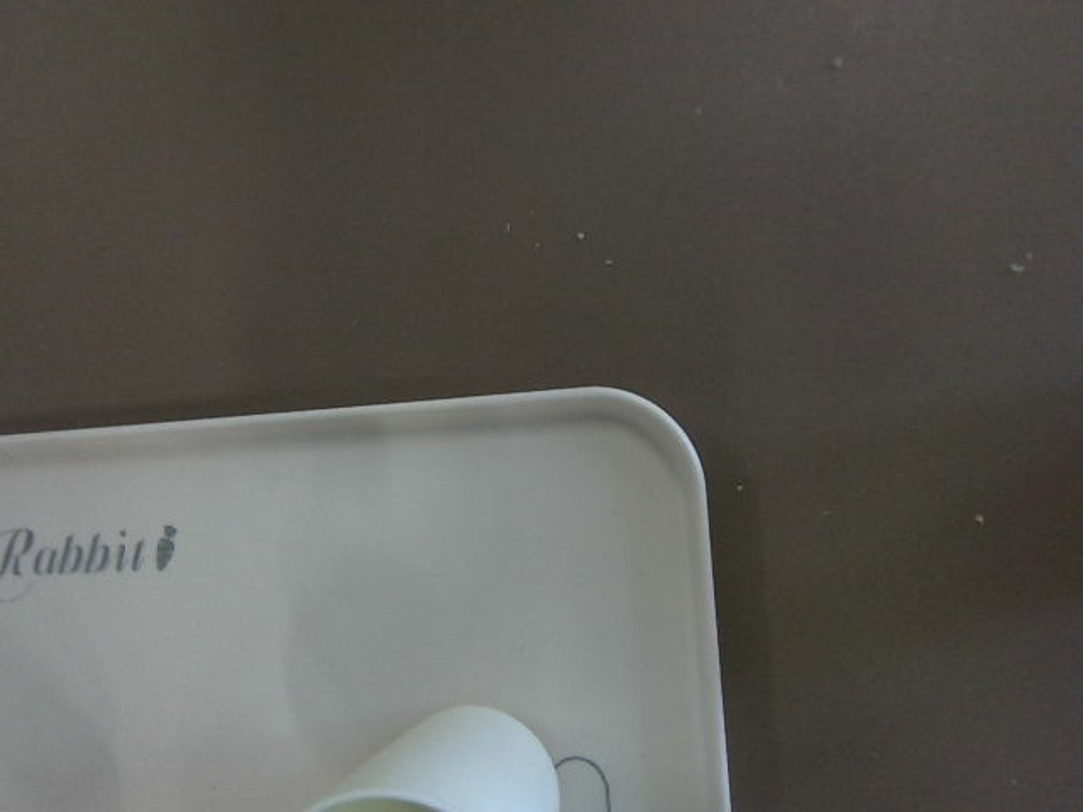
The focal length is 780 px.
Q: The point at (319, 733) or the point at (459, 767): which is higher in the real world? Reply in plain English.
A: It's the point at (459, 767).
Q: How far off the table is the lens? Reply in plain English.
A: The camera is at 26.1cm.
